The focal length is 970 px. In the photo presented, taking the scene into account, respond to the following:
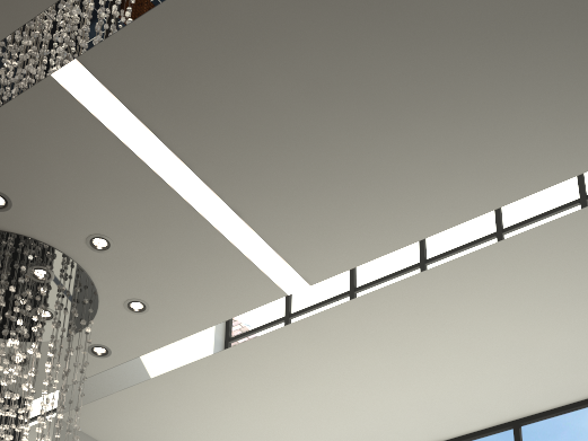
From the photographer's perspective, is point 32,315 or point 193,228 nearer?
point 193,228

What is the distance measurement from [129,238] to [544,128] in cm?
283

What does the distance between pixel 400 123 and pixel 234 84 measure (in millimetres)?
999

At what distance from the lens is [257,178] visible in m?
6.57

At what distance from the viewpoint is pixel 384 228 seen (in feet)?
22.6

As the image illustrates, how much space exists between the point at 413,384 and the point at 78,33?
4.01 meters

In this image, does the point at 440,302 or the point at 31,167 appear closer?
the point at 31,167

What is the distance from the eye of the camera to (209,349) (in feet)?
26.2

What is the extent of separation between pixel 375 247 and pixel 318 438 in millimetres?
2711

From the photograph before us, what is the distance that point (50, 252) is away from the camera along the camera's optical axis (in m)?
7.12

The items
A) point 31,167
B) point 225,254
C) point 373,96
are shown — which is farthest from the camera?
point 225,254

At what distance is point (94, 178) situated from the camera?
6.61m

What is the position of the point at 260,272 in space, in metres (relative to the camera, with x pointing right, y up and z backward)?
(-0.24, -0.37, -7.25)

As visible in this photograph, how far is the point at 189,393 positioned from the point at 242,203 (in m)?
2.41

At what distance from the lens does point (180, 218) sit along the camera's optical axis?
685 centimetres

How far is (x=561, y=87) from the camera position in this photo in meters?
5.97

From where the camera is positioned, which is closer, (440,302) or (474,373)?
(440,302)

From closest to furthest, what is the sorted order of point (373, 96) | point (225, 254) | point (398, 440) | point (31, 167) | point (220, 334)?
1. point (373, 96)
2. point (31, 167)
3. point (225, 254)
4. point (220, 334)
5. point (398, 440)

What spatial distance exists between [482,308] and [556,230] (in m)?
0.94

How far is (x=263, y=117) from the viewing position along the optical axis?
6201 millimetres

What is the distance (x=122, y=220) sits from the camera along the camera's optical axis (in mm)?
6885

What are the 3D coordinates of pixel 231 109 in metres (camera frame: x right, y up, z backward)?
(-0.36, 0.61, -6.17)

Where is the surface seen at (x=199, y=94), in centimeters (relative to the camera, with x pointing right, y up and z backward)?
(-54, 68, -609)
